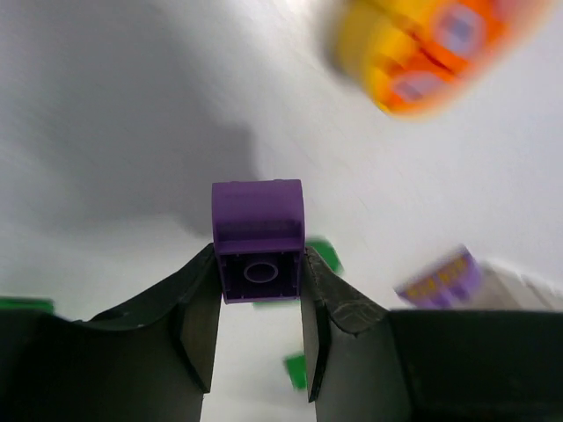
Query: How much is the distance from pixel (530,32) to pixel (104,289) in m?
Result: 0.253
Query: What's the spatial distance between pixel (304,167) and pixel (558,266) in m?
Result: 0.334
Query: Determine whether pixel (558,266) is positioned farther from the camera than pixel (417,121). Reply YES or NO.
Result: YES
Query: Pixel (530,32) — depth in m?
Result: 0.156
